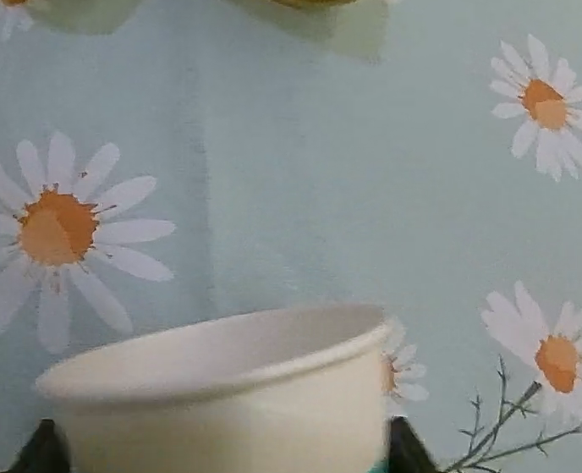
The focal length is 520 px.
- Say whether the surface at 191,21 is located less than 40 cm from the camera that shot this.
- yes
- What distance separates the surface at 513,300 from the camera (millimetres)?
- ~169 mm
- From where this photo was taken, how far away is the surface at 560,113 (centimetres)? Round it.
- ~19 cm
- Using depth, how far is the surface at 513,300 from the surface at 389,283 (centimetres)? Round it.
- ~5 cm
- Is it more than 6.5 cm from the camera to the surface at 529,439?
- yes
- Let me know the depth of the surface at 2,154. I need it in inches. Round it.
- ~6 in
